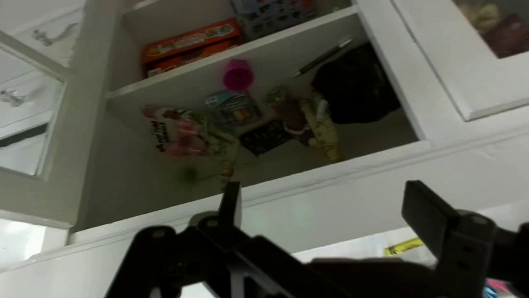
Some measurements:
teleop here, will the pink cup fit between the pads at 0.1 meters open? Answer yes or no. Answer: yes
Can you tell how far the pink cup is from the camera? Tell me briefly. Answer: The pink cup appears at a camera distance of 0.569 meters.
